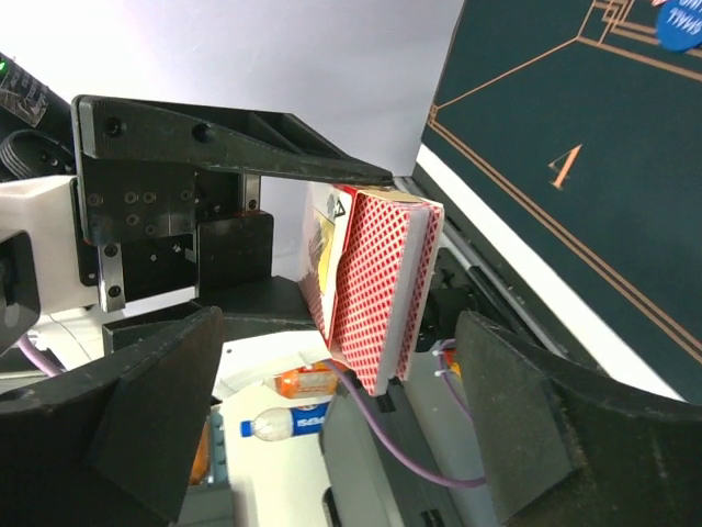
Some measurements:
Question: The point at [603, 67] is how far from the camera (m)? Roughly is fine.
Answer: 0.37 m.

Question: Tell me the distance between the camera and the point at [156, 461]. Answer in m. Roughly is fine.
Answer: 0.10 m.

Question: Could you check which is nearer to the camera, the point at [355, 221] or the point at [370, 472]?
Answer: The point at [355, 221].

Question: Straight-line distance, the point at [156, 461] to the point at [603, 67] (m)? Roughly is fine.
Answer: 0.44 m.

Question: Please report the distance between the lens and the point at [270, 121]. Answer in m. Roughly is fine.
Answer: 0.22 m.

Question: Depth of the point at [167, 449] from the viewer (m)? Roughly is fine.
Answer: 0.10 m.

